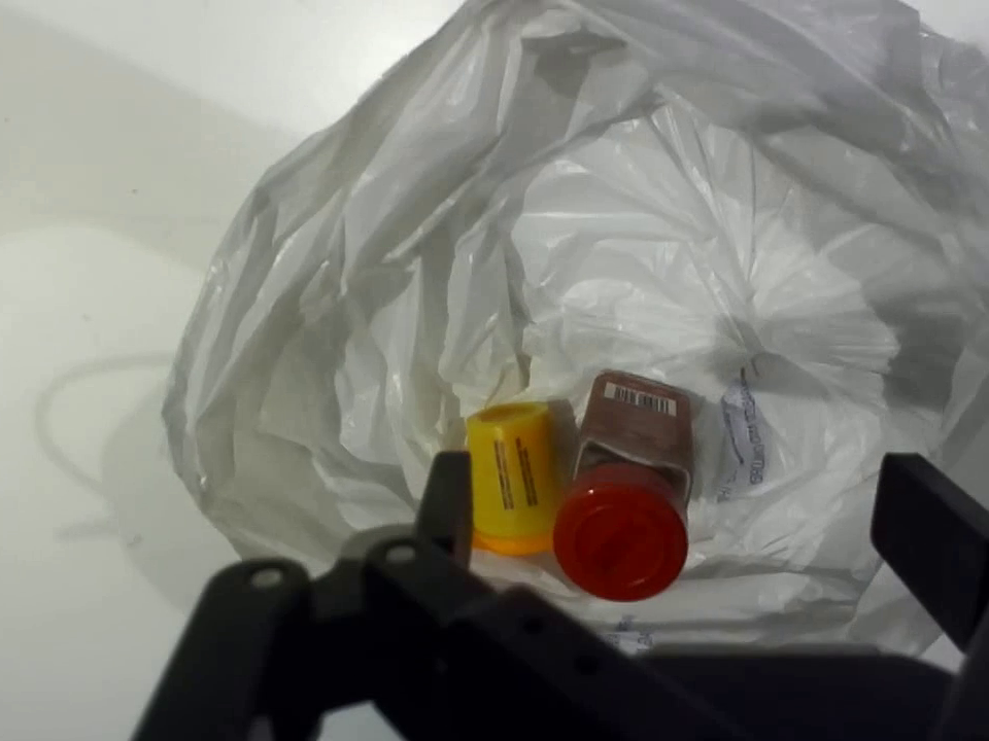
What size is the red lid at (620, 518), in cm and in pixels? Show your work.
Actual size ≈ 4.5 cm
Opposite edges: (620, 463), (620, 600)
Apparent size = 600 - 463 = 137 px
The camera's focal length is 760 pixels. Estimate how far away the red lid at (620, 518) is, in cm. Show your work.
Depth = focal length * actual size / apparent size = 760 * 4.5 / 137 = 25.0 cm
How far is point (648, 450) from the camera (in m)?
0.26
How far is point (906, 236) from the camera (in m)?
0.29
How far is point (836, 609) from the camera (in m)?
0.32
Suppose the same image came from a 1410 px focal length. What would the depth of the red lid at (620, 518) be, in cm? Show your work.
Depth = focal length * actual size / apparent size = 1410 * 4.5 / 137 = 46.3 cm
